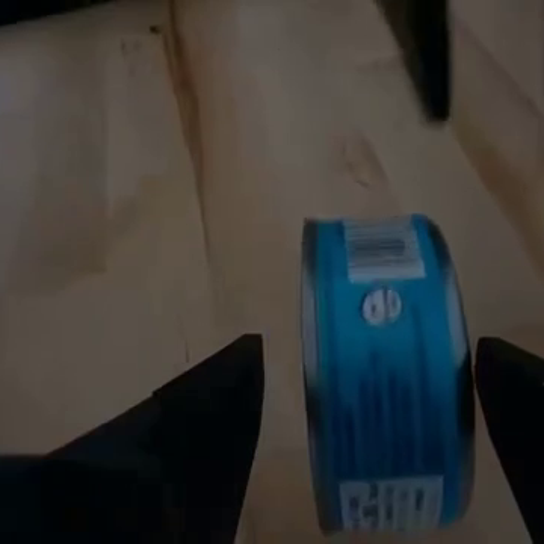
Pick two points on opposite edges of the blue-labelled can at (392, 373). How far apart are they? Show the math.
Physical size ≈ 3.1 cm
Edges: (306, 379), (470, 369)
Size in the image = √((470 - 306)² + (379 - 369)²) = 164 px
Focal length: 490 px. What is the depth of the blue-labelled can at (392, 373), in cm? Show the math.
Depth = focal length · physical size / size in the image = 490 · 3.1 / 164 = 9.3 cm
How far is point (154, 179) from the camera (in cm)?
25.2
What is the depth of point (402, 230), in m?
0.11
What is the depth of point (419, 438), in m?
0.09
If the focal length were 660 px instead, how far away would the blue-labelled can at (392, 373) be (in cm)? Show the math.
Depth = focal length · physical size / size in the image = 660 · 3.1 / 164 = 12.5 cm
